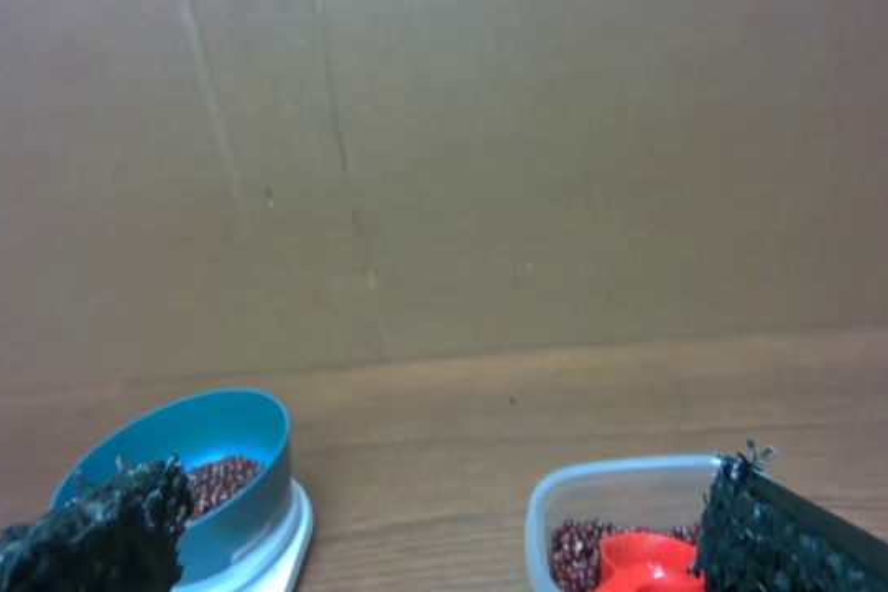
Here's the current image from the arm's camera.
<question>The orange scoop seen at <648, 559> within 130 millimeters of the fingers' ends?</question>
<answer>no</answer>
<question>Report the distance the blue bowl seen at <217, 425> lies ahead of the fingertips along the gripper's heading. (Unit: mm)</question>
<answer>310</answer>
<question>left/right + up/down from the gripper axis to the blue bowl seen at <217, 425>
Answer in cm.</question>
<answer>left 21.2; down 23.3</answer>
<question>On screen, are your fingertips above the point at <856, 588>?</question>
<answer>yes</answer>
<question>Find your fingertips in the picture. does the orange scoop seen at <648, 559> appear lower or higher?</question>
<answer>lower</answer>
